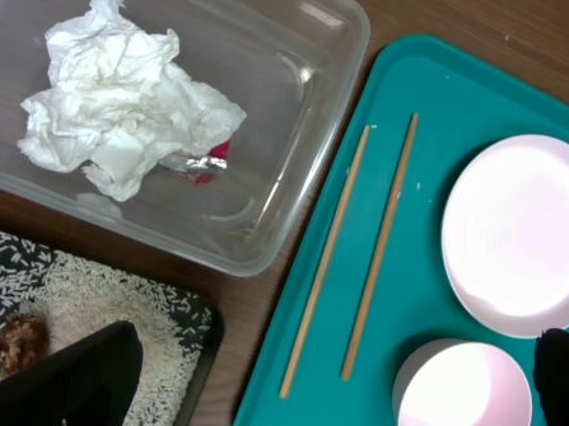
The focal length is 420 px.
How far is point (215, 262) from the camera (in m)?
0.317
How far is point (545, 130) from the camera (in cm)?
40.6
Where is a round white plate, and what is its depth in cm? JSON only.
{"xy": [530, 237], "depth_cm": 39.5}
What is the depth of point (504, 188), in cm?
38.9
